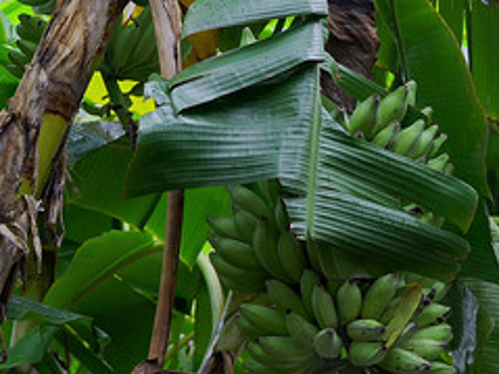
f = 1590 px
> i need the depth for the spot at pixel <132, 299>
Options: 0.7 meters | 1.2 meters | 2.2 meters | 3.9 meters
3.9 meters
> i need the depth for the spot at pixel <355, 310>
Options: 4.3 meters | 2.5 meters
2.5 meters
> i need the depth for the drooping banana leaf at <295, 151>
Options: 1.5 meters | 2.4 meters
2.4 meters
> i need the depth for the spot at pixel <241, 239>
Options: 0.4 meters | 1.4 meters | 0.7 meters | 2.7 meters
2.7 meters
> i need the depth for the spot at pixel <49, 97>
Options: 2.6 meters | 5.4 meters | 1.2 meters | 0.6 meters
2.6 meters
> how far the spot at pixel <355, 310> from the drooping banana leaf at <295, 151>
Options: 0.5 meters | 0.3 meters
0.3 meters
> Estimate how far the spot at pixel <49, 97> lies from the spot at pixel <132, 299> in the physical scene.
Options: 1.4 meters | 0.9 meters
1.4 meters
